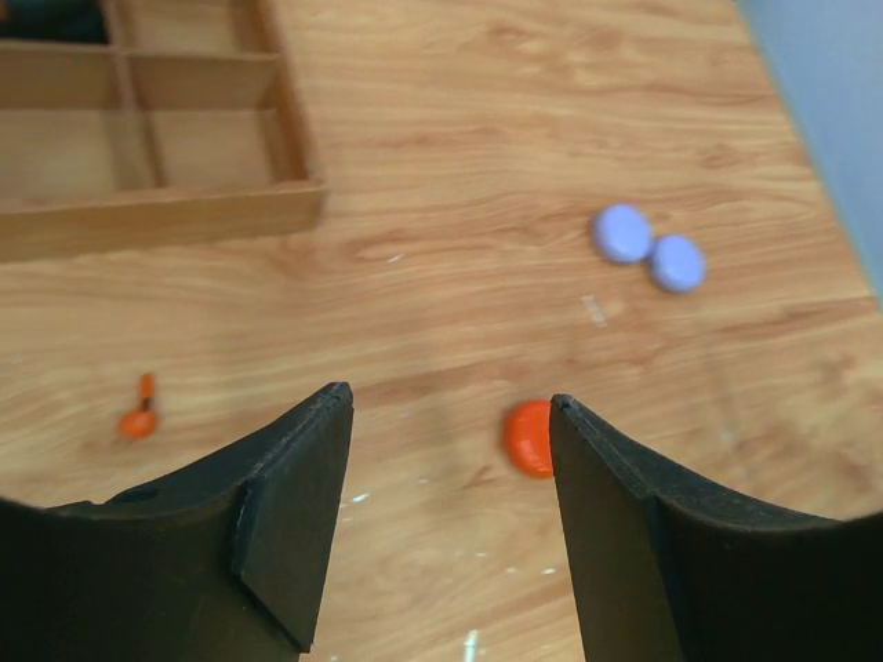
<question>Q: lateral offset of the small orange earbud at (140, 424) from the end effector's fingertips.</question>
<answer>15.0 cm to the left</answer>
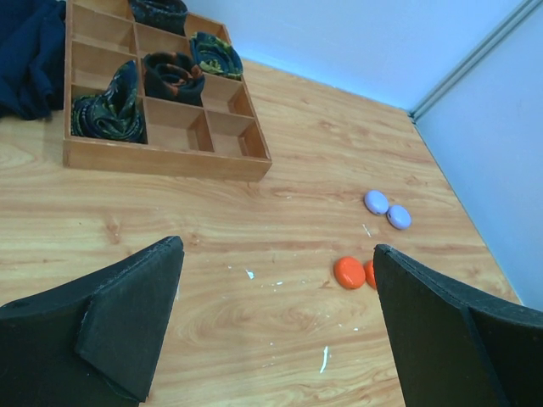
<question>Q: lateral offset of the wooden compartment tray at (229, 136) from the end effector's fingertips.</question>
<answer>8.3 cm to the left</answer>
